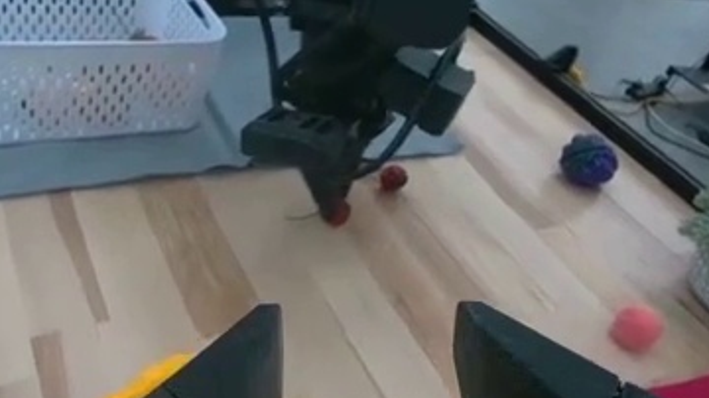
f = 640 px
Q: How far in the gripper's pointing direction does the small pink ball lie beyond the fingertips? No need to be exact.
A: 30 cm
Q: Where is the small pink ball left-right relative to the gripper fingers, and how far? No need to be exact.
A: 22 cm right
